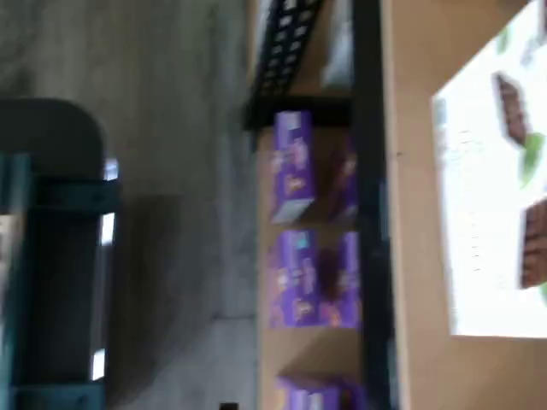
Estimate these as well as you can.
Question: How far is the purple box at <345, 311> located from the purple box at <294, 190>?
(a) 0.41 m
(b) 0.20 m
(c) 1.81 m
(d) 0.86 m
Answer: (b)

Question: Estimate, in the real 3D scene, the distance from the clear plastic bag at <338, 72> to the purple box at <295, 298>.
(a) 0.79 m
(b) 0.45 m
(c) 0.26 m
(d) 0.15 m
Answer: (b)

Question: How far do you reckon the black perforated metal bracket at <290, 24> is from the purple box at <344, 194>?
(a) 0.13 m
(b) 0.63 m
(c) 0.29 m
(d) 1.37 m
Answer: (c)

